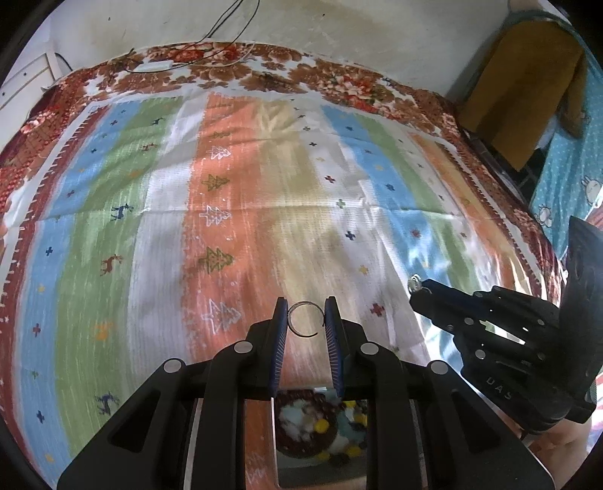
Of the striped bedspread near (x=241, y=210) and the jewelry box near (x=320, y=430), the more remote from the camera is the striped bedspread.
Looking through the camera, the point at (x=208, y=308) is about twenty-three centimetres away.
The z-distance from the camera to the point at (x=400, y=249) is thirty-six centimetres.
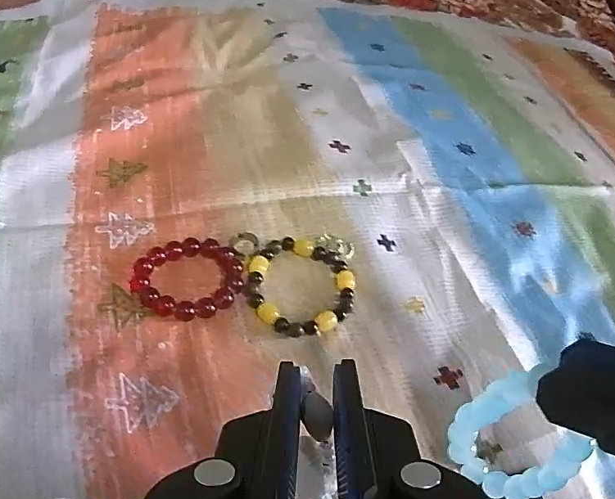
Of the point at (x=385, y=121) and the point at (x=395, y=382), the more remote from the camera is the point at (x=385, y=121).
Looking through the camera, the point at (x=132, y=92) is about forty-seven centimetres away.
The z-distance from the camera to the point at (x=544, y=25) is eighty-nine centimetres.
